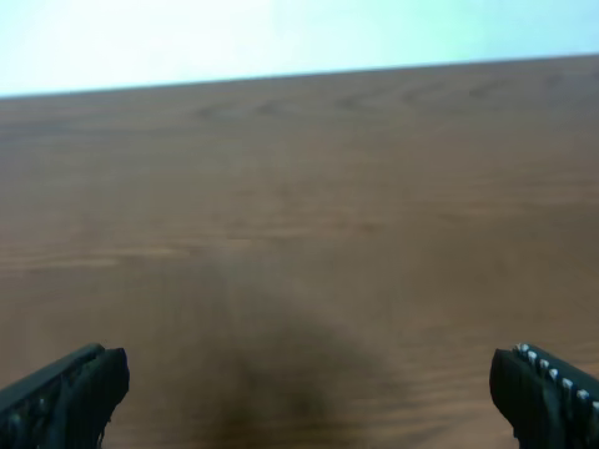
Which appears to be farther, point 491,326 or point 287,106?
point 287,106

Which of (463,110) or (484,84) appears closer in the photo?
(463,110)

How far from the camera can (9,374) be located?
0.958ft

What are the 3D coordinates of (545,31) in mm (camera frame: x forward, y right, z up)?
(645, 403, 316)

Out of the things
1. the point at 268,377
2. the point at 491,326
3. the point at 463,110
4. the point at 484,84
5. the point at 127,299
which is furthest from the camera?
the point at 484,84

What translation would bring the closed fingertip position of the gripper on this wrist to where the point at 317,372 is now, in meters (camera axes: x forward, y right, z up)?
(0.194, 0.011, -0.072)

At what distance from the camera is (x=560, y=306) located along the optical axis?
0.323 meters

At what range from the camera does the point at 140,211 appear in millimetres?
411

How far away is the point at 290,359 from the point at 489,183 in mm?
292

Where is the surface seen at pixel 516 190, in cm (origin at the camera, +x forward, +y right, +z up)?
(42.7, 23.3, 3.7)

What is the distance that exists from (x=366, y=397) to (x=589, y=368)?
0.166 metres

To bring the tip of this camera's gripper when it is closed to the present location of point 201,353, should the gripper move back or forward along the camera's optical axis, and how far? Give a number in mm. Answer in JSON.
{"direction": "forward", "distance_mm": 205}

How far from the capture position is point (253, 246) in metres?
0.375

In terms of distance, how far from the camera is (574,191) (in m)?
0.424

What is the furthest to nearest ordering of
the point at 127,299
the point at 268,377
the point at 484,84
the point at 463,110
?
the point at 484,84 → the point at 463,110 → the point at 127,299 → the point at 268,377

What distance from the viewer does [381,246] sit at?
0.373 m

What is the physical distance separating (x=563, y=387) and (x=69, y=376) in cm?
9.1

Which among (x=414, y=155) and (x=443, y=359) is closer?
(x=443, y=359)

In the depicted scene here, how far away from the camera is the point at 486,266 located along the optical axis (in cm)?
35.4

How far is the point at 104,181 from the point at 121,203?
1.91 inches

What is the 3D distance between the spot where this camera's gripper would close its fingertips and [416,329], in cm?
23.8

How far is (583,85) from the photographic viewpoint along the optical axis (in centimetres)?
59.8

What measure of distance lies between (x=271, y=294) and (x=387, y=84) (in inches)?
16.04

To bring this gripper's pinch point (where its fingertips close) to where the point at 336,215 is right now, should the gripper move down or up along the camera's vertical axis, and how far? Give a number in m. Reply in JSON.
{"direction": "up", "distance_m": 0.043}

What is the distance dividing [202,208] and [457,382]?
277 millimetres

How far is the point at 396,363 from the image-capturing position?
292 mm

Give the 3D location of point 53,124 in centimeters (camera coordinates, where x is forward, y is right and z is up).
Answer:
(53.2, -31.9, 13.0)
